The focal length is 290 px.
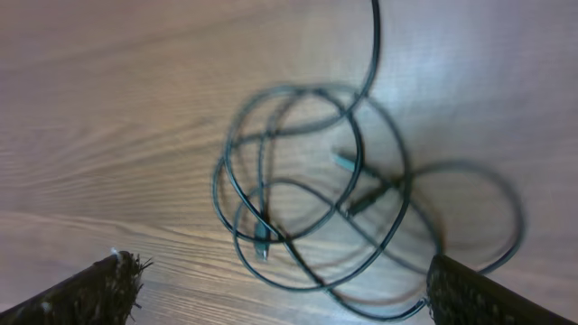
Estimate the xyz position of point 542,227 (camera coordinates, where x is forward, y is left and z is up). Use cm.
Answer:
(20.7, -18.3, -4.7)

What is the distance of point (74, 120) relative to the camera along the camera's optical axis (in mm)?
379

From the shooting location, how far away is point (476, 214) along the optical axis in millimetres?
221

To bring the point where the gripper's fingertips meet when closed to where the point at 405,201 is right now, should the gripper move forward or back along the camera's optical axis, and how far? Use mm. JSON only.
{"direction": "forward", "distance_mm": 143}

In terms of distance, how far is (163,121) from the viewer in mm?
324

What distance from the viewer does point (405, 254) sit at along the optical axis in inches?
9.64

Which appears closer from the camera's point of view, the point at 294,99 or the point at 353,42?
the point at 353,42

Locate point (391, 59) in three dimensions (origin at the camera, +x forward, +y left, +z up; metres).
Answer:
(0.230, -0.083, 0.080)

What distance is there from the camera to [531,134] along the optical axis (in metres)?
0.20

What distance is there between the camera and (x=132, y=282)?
89mm

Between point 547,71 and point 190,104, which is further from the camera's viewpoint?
point 190,104

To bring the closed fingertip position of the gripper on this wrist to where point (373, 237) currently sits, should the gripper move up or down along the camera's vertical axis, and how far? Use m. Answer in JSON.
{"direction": "down", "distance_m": 0.032}

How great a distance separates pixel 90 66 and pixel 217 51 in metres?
0.18

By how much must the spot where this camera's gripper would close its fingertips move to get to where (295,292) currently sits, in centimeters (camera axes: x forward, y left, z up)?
(19.4, -0.9, -9.4)

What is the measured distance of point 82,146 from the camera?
1.246 ft

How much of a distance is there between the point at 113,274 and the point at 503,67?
255mm

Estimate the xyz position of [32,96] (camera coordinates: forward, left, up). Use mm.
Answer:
(405, 354, 91)

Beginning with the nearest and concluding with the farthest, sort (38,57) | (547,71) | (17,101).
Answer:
(547,71)
(38,57)
(17,101)

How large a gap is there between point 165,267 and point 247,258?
0.12 metres

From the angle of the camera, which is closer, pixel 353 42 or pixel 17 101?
pixel 353 42

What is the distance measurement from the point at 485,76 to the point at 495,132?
0.04 metres

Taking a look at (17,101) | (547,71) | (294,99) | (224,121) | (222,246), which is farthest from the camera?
(17,101)

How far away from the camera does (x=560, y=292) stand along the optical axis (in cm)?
20.8

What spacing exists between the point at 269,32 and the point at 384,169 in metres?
0.16

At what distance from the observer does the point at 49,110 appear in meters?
0.40

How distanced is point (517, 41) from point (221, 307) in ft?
1.18

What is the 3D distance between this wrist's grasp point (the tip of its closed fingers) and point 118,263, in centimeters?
5.0
